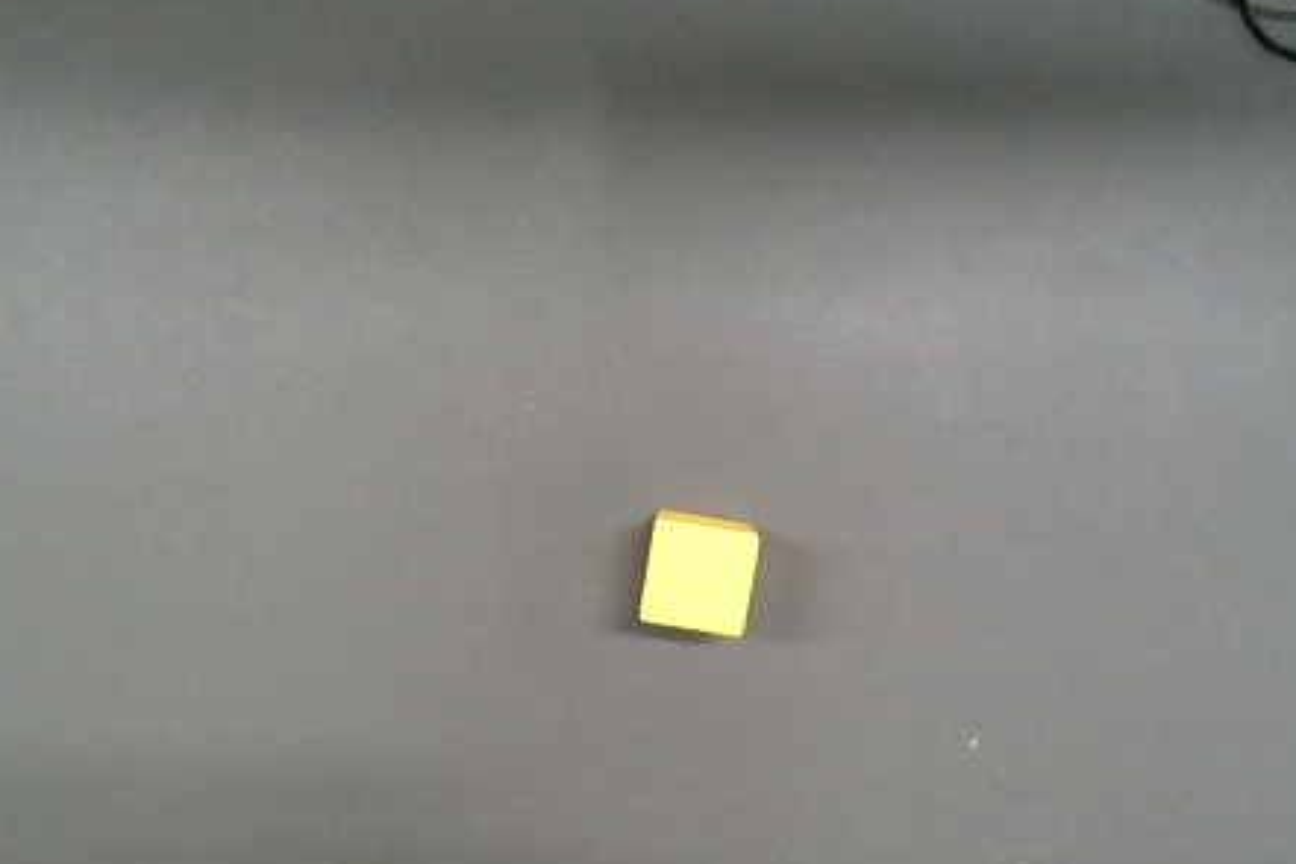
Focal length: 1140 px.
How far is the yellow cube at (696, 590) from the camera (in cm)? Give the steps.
Physical size ≈ 5.4 cm
Edge pixels: (690, 631), (709, 518)
Size in pixels = √((709 - 690)² + (631 - 518)²) = 115 px
Distance from the camera = focal length × physical size / size in pixels = 1140 × 5.4 / 115 = 53.5 cm
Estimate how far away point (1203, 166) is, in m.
0.56
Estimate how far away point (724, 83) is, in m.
0.56
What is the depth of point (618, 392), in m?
0.58
